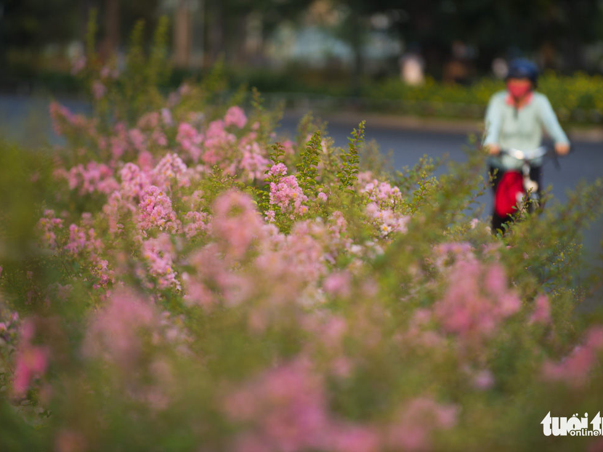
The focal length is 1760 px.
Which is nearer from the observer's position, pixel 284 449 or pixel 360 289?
pixel 284 449

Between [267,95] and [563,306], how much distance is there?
6607 centimetres

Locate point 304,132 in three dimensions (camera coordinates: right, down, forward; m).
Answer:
(0.03, -0.77, 14.53)

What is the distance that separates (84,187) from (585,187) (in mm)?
4901

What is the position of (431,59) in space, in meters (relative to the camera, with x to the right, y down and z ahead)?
(5.89, -7.55, 79.87)

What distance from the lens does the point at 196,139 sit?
15508 millimetres

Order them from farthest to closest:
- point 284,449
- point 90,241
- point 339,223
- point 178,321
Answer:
point 90,241 → point 339,223 → point 178,321 → point 284,449

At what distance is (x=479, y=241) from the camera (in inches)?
359

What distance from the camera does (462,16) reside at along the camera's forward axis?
76.6 meters

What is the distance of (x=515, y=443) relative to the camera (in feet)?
17.9

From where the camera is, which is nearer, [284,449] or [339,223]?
[284,449]

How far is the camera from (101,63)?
2003 cm

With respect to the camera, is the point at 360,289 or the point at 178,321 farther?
the point at 178,321

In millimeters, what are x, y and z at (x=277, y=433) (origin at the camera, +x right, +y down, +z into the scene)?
(-63, 543, 4621)

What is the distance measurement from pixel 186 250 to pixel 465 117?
160 feet

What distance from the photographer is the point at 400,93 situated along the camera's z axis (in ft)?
205

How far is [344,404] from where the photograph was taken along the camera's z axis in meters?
5.23

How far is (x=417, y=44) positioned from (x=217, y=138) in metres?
64.9

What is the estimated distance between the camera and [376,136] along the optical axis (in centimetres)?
4828

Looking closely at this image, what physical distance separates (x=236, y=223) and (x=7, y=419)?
1073mm

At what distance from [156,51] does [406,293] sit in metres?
12.8

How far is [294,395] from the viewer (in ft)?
15.5

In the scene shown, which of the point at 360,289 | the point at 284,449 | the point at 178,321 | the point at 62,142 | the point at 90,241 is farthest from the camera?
the point at 62,142
